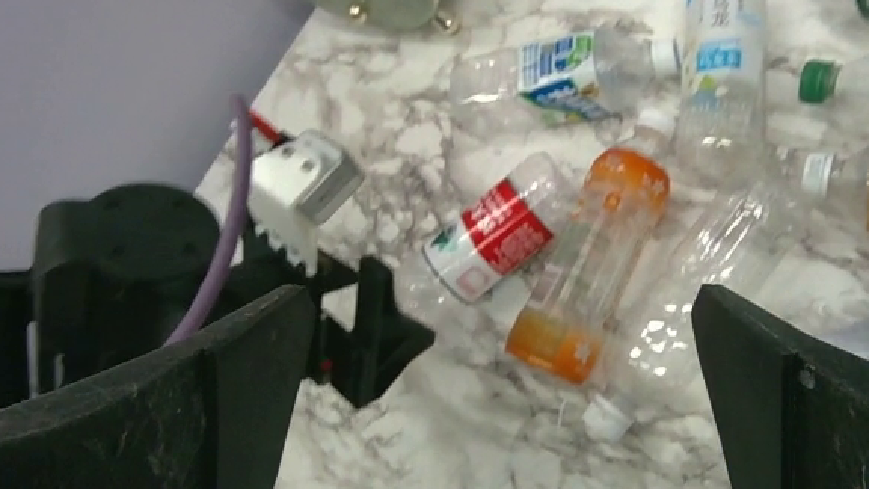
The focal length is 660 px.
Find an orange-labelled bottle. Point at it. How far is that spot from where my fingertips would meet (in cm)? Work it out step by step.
Where the fingertips would meet: at (498, 296), depth ~ 14.9 cm
Orange-labelled bottle: at (565, 317), depth ~ 45.9 cm
Ahead = object depth - fingertip depth = 45.9 - 14.9 = 31.0 cm
Right of the fingertips ~ 3.2 cm
Down from the fingertips ~ 5.3 cm
Total distance = sqrt(ahead**2 + right**2 + down**2) = sqrt(31.0**2 + 3.2**2 + 5.3**2) = 31.6 cm
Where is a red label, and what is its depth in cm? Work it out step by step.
Pixel: (507, 230)
Opposite edges: (480, 200), (527, 259)
Size in the image = sqrt((527 - 480)**2 + (259 - 200)**2) = 75 px
Real size ~ 6.0 cm
Depth = focal length * real size / size in the image = 660 * 6.0 / 75 = 52.8 cm
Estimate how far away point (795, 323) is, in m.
0.454
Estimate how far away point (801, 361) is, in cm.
9.6
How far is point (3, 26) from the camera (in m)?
0.611
